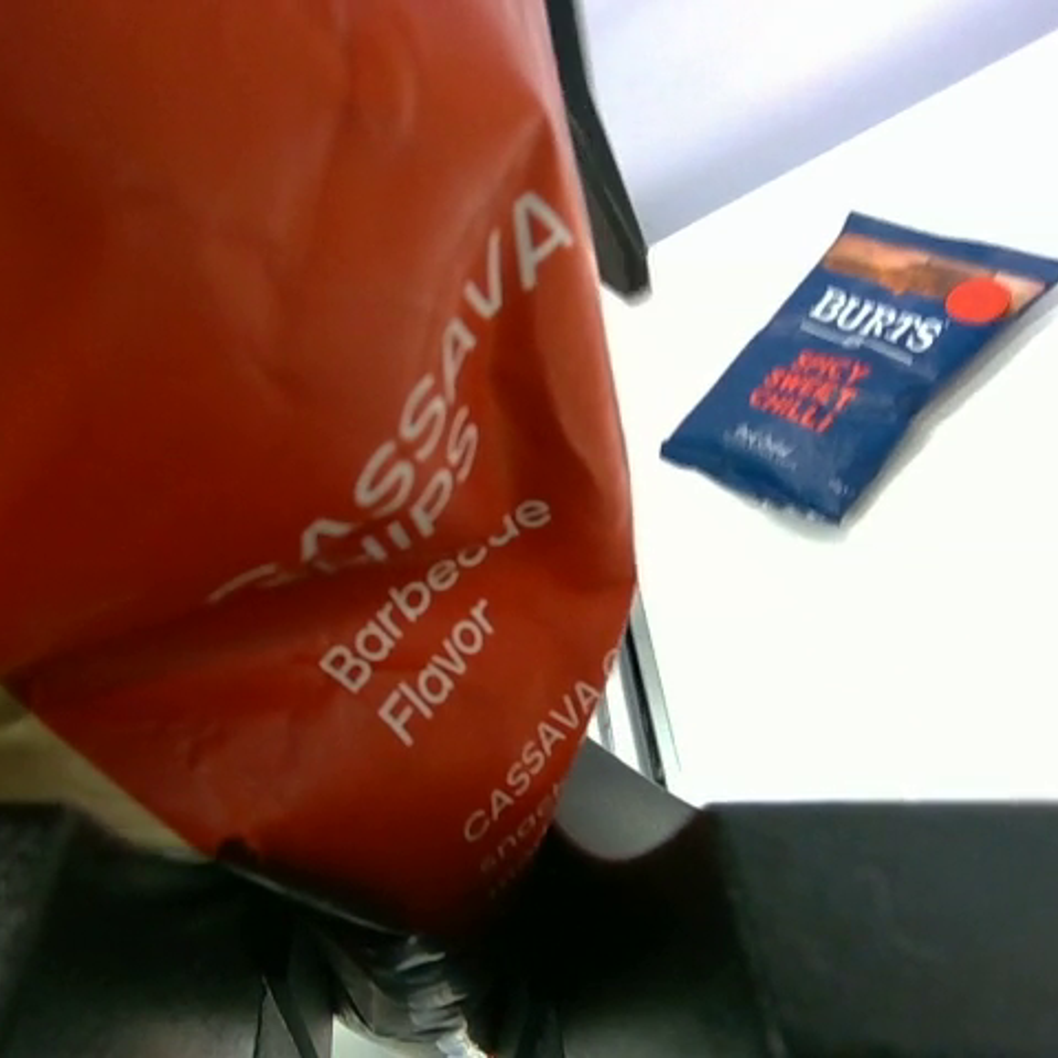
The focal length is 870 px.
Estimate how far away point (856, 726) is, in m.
0.412
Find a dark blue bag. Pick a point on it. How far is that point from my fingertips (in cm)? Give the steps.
Where the fingertips would meet: at (408, 651), depth ≈ 14.9 cm
Dark blue bag: at (902, 307), depth ≈ 49.2 cm
Forward = object depth − fingertip depth = 49.2 − 14.9 = 34.3 cm
Right of the fingertips ≈ 28.0 cm
Down from the fingertips ≈ -15.2 cm
Total distance = √(forward² + right² + down²) = √(34.3² + 28.0² + (-15.2)²) = 46.8 cm
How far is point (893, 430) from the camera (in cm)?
46.4
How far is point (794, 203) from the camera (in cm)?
62.9
